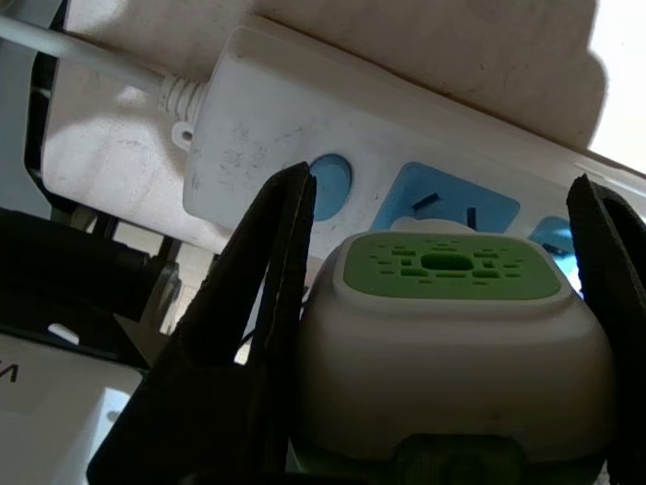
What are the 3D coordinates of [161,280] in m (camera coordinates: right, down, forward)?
(-0.121, 0.028, 0.473)

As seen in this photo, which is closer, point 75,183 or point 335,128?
point 335,128

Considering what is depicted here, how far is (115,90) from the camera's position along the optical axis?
0.194 metres

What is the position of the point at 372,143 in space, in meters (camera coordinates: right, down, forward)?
(0.014, -0.029, 0.176)

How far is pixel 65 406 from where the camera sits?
1.165 ft

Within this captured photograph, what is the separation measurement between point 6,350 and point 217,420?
13.60 inches

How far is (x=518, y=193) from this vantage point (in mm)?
179

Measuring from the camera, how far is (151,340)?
402 mm

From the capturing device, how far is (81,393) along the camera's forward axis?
36.4 centimetres

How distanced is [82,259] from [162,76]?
0.289 m

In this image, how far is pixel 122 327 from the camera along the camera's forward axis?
1.309ft

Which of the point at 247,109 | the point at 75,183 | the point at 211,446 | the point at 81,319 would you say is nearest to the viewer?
the point at 211,446

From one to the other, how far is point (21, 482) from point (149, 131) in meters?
0.211

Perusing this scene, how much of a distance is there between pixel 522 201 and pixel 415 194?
3.3cm

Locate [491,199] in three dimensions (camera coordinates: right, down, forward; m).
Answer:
(0.052, -0.013, 0.181)

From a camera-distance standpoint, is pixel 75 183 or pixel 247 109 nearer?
pixel 247 109

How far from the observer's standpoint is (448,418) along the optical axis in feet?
0.250

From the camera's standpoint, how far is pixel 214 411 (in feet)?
0.231

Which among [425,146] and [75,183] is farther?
[75,183]

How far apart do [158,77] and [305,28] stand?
0.047 meters

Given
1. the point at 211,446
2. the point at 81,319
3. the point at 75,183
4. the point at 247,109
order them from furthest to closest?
1. the point at 81,319
2. the point at 75,183
3. the point at 247,109
4. the point at 211,446

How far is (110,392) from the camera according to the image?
0.373 metres
